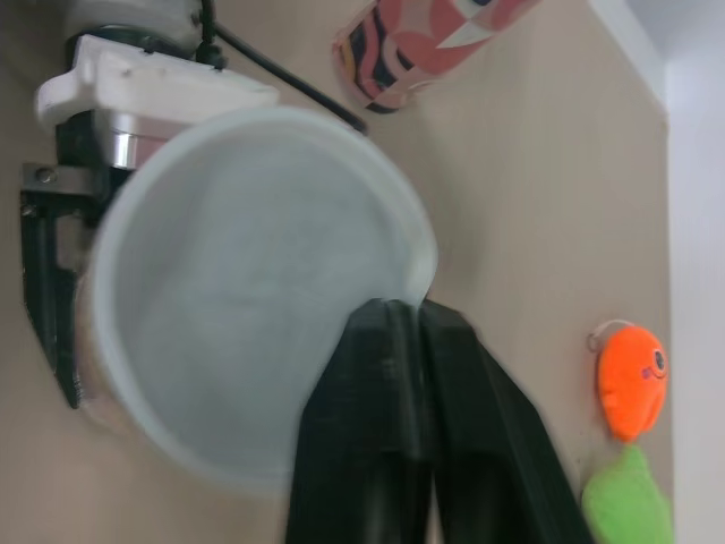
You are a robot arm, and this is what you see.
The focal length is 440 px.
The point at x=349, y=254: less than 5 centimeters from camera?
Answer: No.
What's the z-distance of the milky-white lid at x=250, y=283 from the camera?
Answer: About 10.4 centimeters.
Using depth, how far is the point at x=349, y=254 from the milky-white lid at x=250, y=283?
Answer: About 2.4 centimeters.
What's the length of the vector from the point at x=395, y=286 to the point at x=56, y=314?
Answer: About 12.0 centimeters.
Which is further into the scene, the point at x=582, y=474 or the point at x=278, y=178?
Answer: The point at x=582, y=474.
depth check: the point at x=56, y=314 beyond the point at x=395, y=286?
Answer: Yes.
